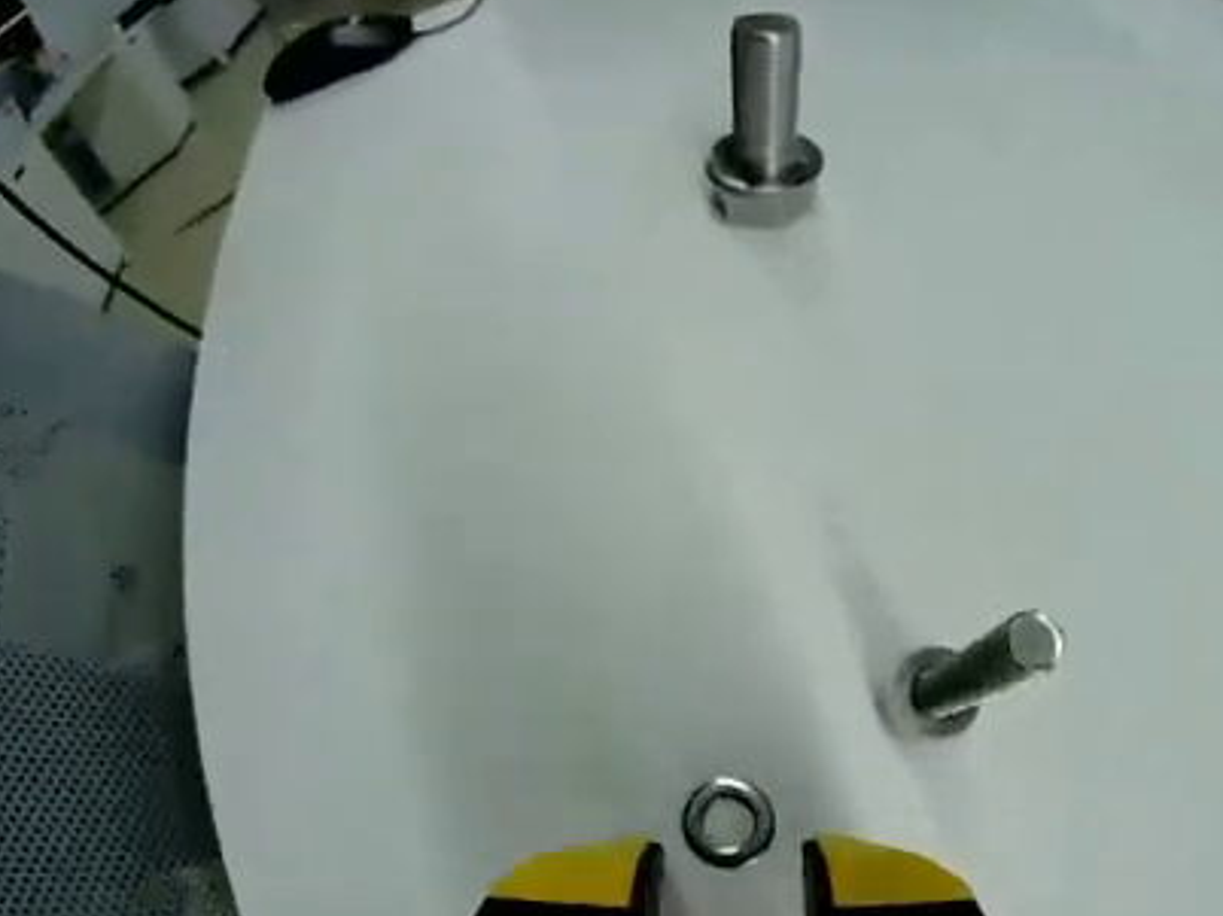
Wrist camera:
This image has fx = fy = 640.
relative to the small threaded stud at 981,671, is the washer left or right in the picture? -> Left
Relative to the larger stud at 762,117, is the small threaded stud at 981,671 farther from or closer to the camera? -> Closer
What should the robot do to move the larger stud at 762,117 to where the washer at 728,823 is? Give the distances along the camera's left/right, up/down and forward/back. -> 0.4 in left / 7.1 in down / 1.0 in back
Is the washer wider than a width of 0.31 in? -> Yes
Up or down in the image: which way must the larger stud at 762,117 move to reach the small threaded stud at 981,671? -> Down
